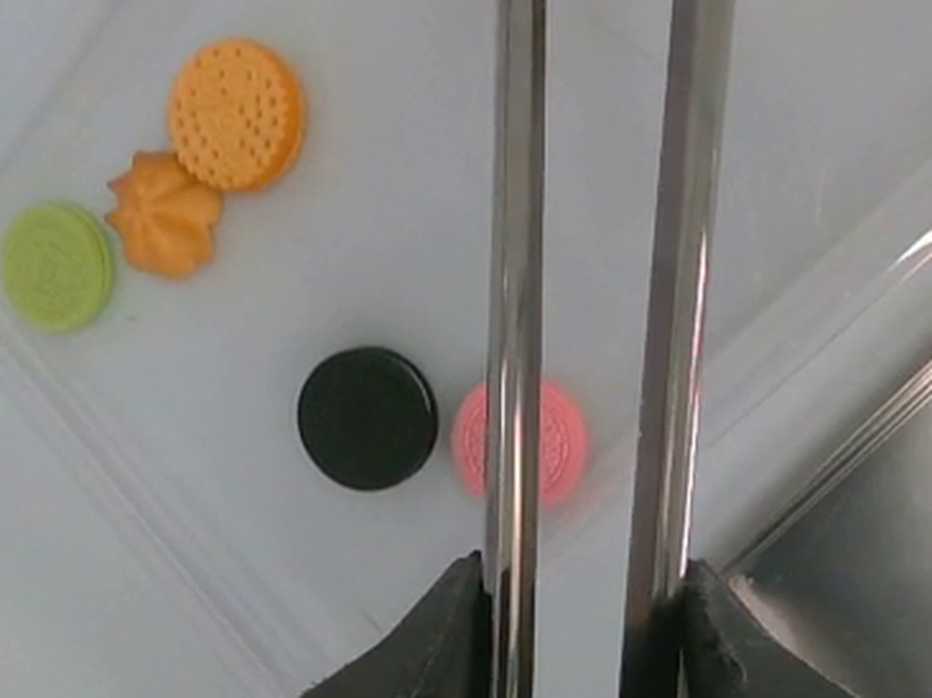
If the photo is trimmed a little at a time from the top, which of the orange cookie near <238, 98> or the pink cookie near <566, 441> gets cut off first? the orange cookie
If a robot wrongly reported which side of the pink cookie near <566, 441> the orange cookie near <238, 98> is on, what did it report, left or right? right
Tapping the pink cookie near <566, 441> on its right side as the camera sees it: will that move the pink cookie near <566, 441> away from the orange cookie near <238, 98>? no
